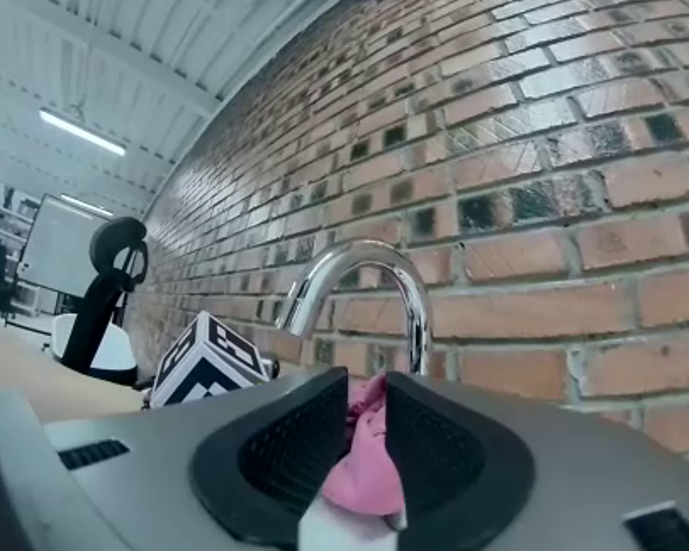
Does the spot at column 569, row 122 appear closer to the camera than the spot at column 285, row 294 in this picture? Yes
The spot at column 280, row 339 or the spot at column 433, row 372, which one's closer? The spot at column 433, row 372
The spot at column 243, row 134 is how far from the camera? 96.8 centimeters
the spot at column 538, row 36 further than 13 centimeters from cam Yes
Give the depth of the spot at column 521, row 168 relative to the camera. 24.7 centimeters
